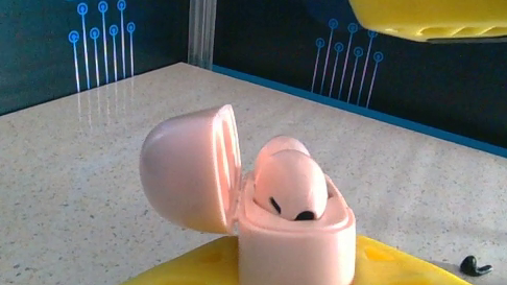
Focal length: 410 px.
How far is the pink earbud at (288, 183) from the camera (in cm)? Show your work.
Physical span ≈ 1.2 cm
Edges: (255, 183), (326, 183)
Apparent span = 326 - 255 = 71 px
Depth = focal length × physical span / apparent span = 410 × 1.2 / 71 = 6.9 cm
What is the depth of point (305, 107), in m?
0.687
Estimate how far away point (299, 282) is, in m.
0.061
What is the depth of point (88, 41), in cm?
61.8
